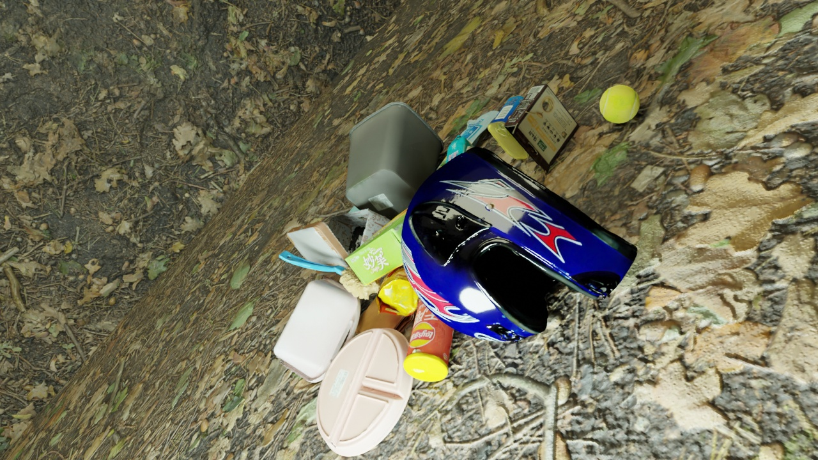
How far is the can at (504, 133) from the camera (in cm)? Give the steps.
Edge pixels: (512, 96), (518, 160)
Physical size parallel to the image plane ≈ 12.9 cm
Size in the image = √((518 − 512)² + (160 − 96)²) = 64 px
Focal length ≈ 590 px
Distance from the camera = focal length × physical size ÷ size in the image = 590 × 12.9 ÷ 64 = 118.9 cm
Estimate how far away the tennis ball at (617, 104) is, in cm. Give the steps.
Edge pixels: (599, 103), (639, 103)
Physical size parallel to the image plane ≈ 7.0 cm
Size in the image = 639 − 599 = 40 px
Distance from the camera = focal length × physical size ÷ size in the image = 590 × 7.0 ÷ 40 = 103.2 cm
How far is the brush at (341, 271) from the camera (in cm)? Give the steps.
Edge pixels: (283, 251), (375, 294)
Physical size parallel to the image plane ≈ 21.3 cm
Size in the image = √((375 − 283)² + (294 − 251)²) = 102 px
Distance from the camera = focal length × physical size ÷ size in the image = 590 × 21.3 ÷ 102 = 123.2 cm
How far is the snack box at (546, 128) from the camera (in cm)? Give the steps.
Edge pixels: (542, 84), (547, 171)
Physical size parallel to the image plane ≈ 16.2 cm
Size in the image = √((547 − 542)² + (171 − 84)²) = 87 px
Distance from the camera = focal length × physical size ÷ size in the image = 590 × 16.2 ÷ 87 = 109.9 cm
